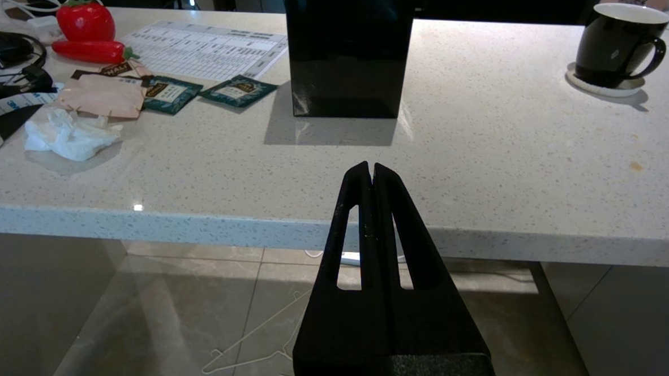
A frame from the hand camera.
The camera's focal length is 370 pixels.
Compute the norm of the vector from the spot at pixel (108, 203) to the black tissue box @ (347, 50). [centimeters] -> roughly 27.6 cm
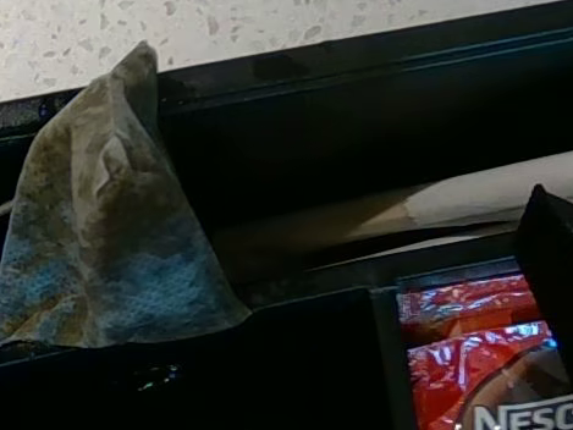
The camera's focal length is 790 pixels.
Compute the norm of the vector from the damp tea bag @ (104, 226) to the spot at pixel (77, 136). [centimeters] -> roughly 1.5 cm
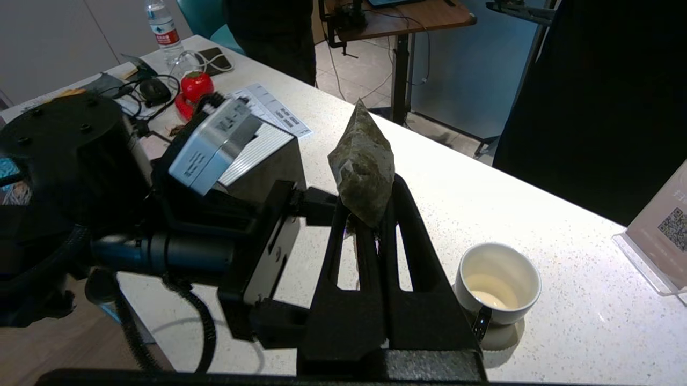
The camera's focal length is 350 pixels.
Compute the norm of the vector from the spot at pixel (26, 150) to the spot at pixel (658, 271). [centimeters] -> roughly 66.2 cm
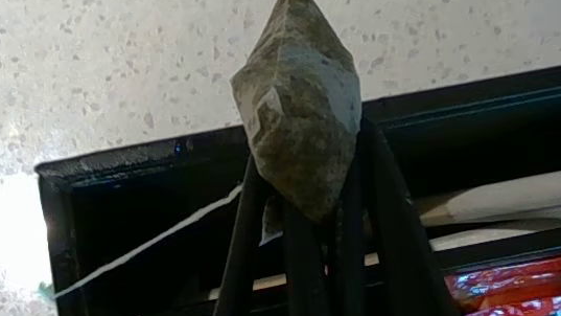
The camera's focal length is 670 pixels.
Compute the norm of the vector from the spot at pixel (146, 81) to the spot at pixel (509, 190). [centimeters] -> roughly 14.1 cm
